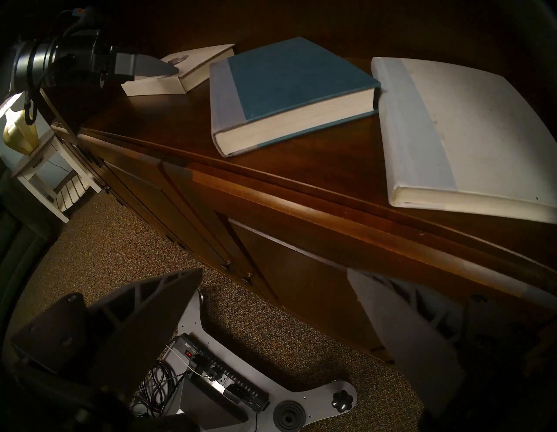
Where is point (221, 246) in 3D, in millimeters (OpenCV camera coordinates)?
(-107, 65, 418)

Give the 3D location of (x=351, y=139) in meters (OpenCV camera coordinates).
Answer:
(0.068, -0.067, 0.183)

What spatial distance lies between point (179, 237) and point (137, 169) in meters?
0.419

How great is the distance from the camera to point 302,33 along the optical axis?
315 millimetres

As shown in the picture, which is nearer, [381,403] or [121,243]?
[381,403]

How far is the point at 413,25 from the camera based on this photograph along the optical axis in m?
0.224

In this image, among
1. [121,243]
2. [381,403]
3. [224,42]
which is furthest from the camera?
[121,243]

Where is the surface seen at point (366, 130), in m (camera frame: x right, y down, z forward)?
(0.085, -0.078, 0.187)

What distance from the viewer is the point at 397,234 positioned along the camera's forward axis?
0.435 feet

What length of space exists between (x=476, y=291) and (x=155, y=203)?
1.699 feet

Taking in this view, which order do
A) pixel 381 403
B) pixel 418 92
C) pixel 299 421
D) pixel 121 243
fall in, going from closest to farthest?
pixel 418 92 < pixel 299 421 < pixel 381 403 < pixel 121 243

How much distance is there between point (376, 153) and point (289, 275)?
22.2cm

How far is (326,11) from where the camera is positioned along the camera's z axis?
26.9 cm

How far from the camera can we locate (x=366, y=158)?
16.6 centimetres

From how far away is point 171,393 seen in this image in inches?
22.92

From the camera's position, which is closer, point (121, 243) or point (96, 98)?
point (96, 98)

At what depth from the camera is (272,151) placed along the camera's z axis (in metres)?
0.194

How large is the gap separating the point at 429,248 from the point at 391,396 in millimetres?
796

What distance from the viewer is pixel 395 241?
13.3cm

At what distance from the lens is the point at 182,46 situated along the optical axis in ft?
1.484

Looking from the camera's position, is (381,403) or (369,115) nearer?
(369,115)

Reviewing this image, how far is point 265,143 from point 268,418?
0.768 meters

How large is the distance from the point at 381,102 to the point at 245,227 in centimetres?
19.5
